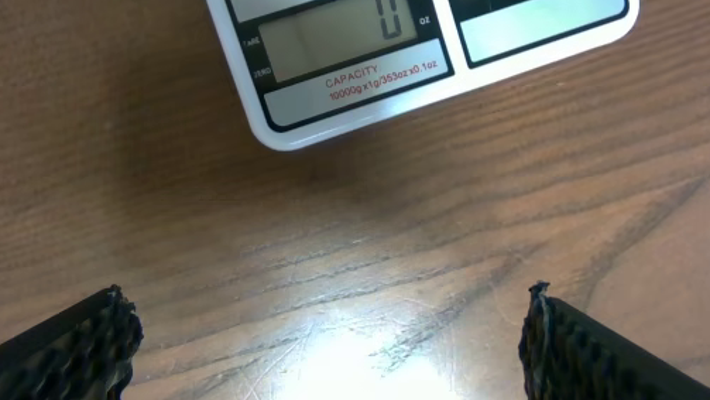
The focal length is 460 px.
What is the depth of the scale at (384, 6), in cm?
16.8
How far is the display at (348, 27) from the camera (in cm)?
15.6
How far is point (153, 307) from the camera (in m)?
0.162
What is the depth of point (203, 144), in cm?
16.6
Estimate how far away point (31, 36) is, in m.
0.162
